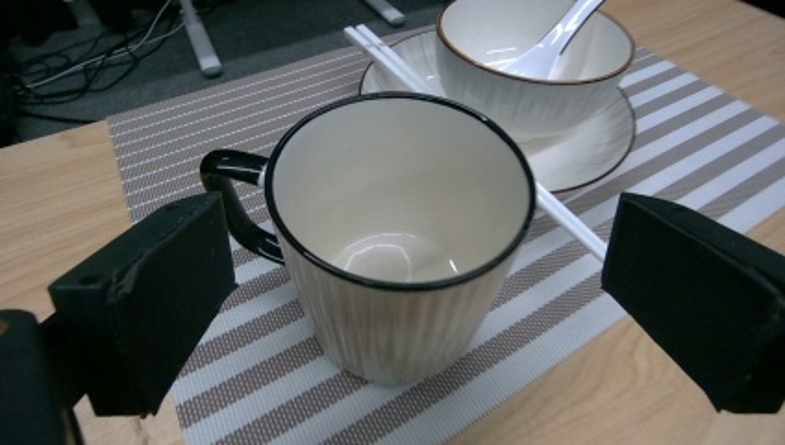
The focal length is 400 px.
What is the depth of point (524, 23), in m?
0.283
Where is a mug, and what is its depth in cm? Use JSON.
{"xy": [393, 177], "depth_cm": 19.6}
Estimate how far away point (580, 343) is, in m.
0.203
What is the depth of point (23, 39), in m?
1.384
